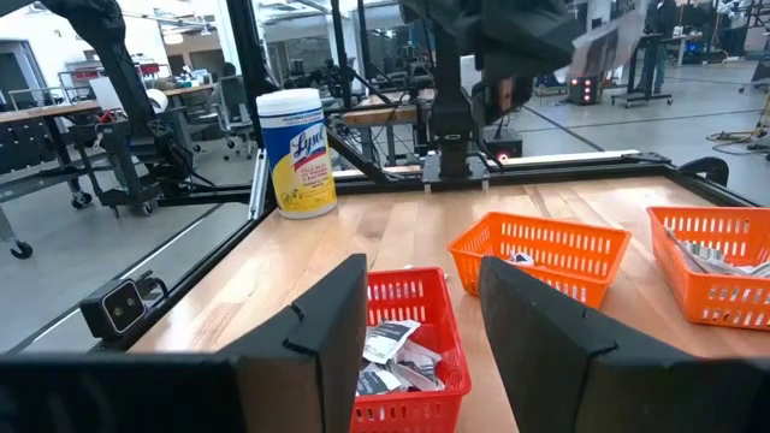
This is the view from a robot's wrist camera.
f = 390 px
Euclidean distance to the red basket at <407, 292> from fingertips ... 27cm.
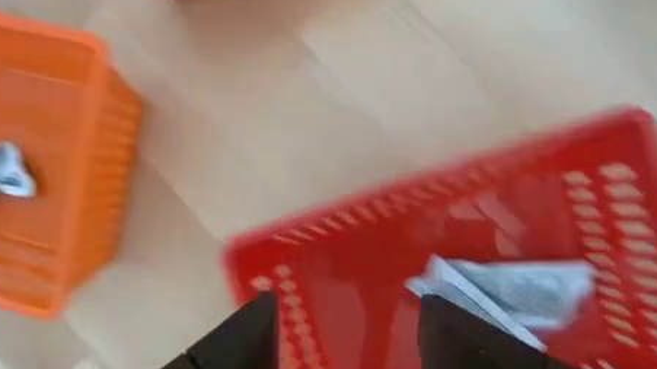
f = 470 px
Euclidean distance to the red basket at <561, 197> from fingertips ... 15cm.
